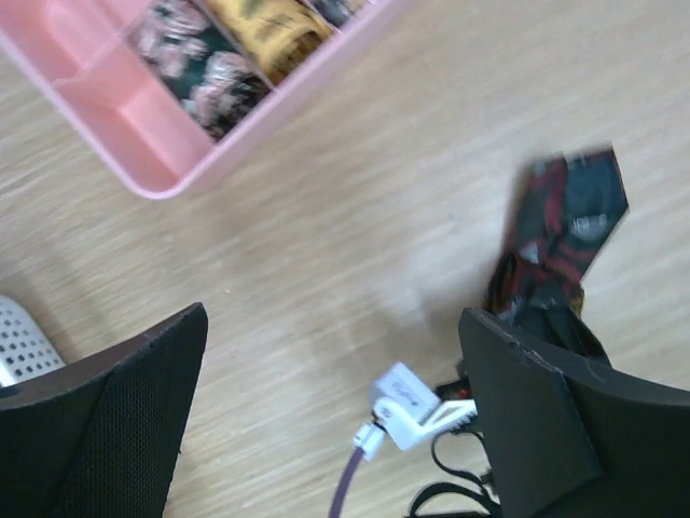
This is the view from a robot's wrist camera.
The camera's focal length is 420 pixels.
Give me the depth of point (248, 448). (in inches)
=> Estimated at 15.8 in.
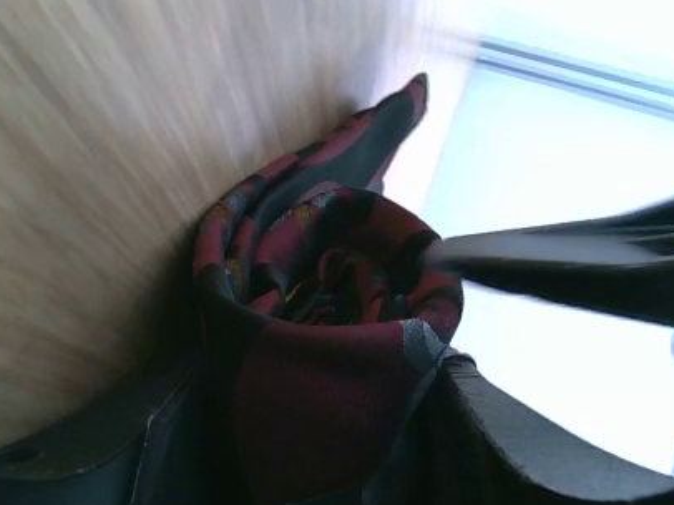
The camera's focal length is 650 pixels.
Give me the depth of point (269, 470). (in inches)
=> Estimated at 3.9 in.
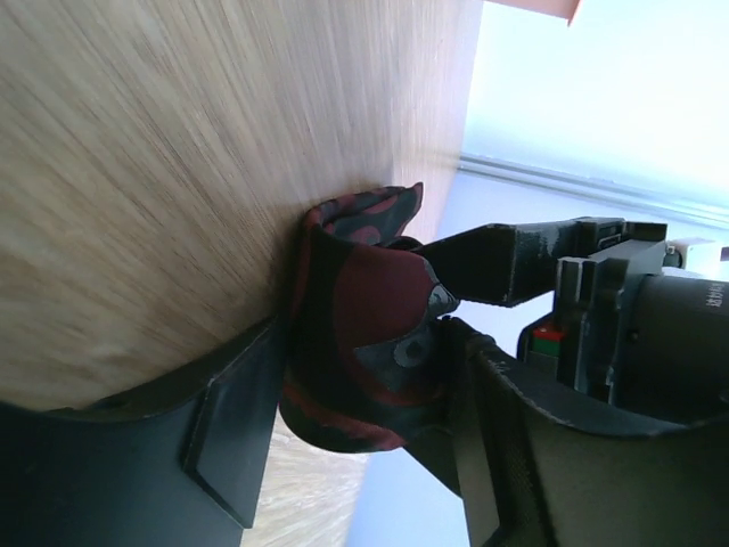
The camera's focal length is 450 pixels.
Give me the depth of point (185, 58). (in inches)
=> Estimated at 3.1 in.
